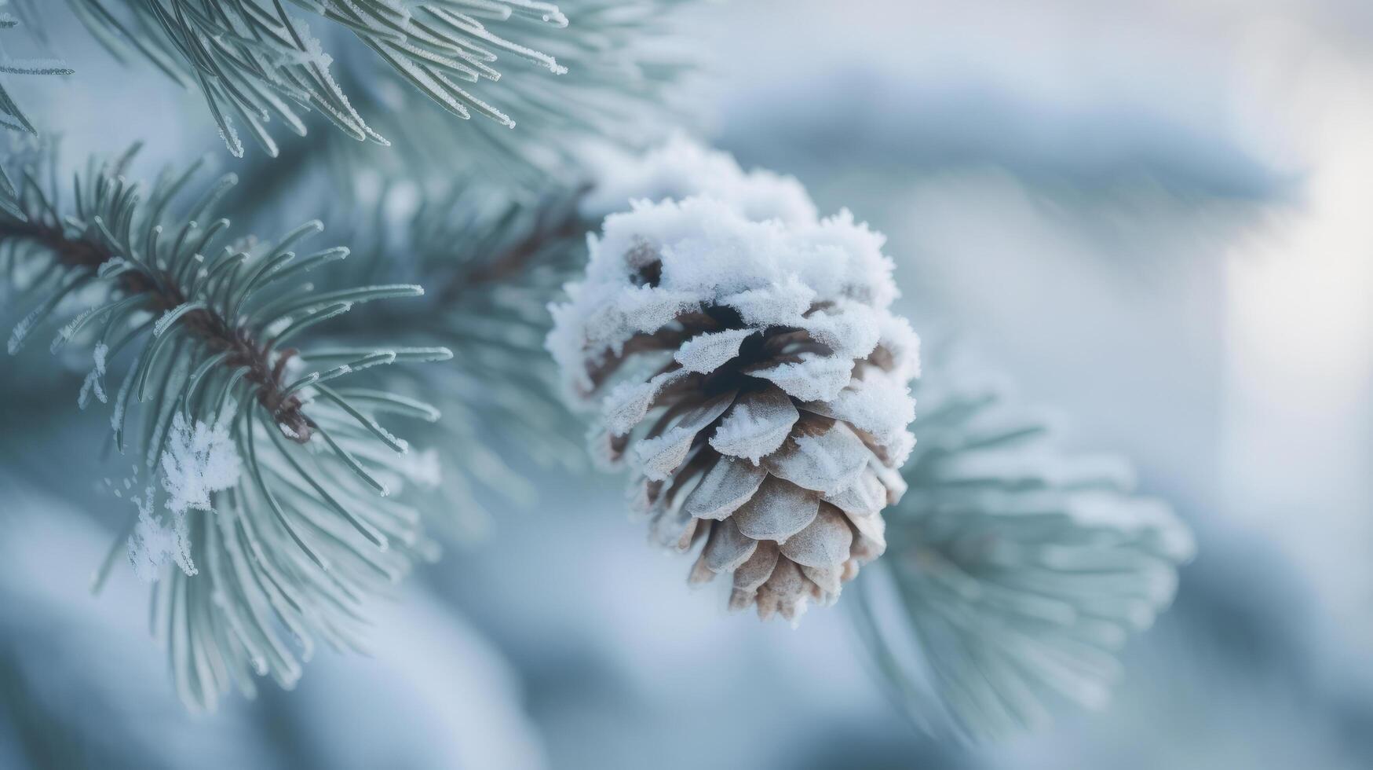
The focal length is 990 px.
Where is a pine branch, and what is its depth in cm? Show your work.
Location: (1009, 566)
Edge pixels: (1004, 736), (1006, 390)
Size in pixels = √((1006 − 1004)² + (736 − 390)²) = 346 px
True size ≈ 6.0 cm
Depth = focal length × true size / size in pixels = 990 × 6.0 / 346 = 17.2 cm
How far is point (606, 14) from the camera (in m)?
0.157
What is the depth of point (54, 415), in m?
0.169
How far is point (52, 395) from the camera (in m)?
0.167
